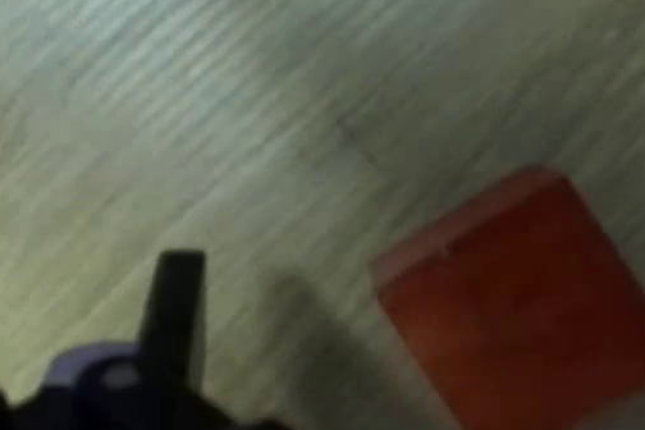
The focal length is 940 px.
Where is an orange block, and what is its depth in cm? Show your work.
Pixel: (530, 323)
Edges: (426, 378), (620, 253)
Size in the image = √((620 − 426)² + (378 − 253)²) = 231 px
Real size ≈ 3.9 cm
Distance from the camera = focal length × real size / size in the image = 940 × 3.9 / 231 = 15.9 cm
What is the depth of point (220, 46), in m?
0.201
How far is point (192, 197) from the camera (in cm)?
20.4
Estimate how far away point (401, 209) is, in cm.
20.0
